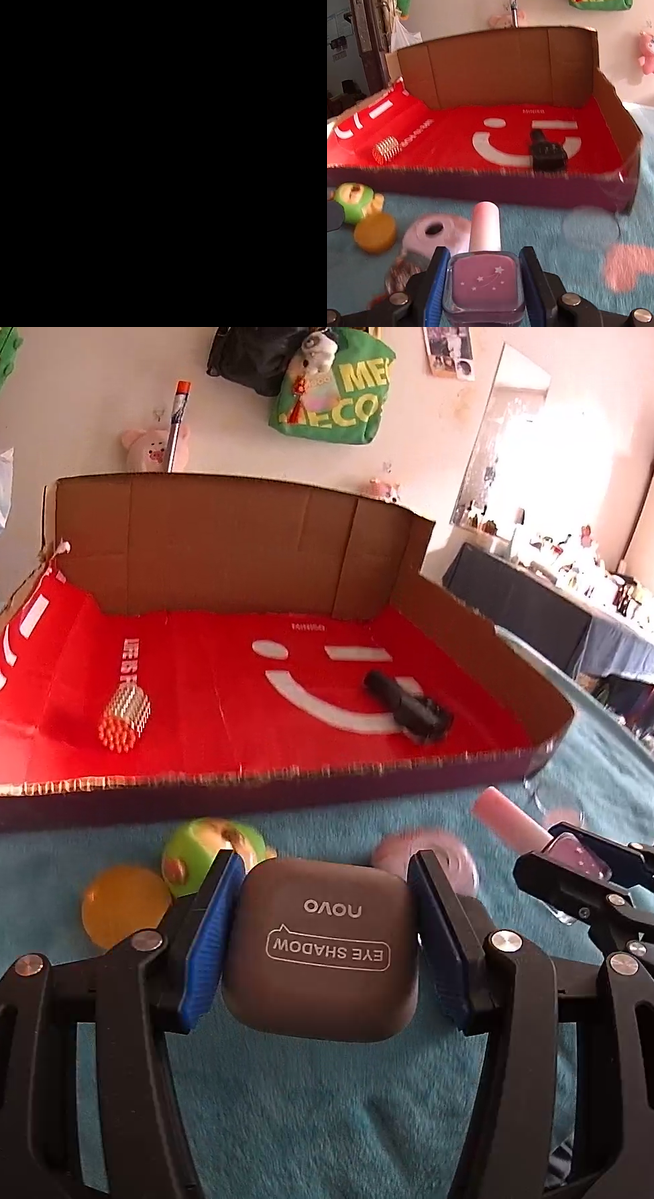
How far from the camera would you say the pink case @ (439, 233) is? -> 153 mm
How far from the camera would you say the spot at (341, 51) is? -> 3470 mm
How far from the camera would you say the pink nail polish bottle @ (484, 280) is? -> 92 mm
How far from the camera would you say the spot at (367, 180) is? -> 225 mm
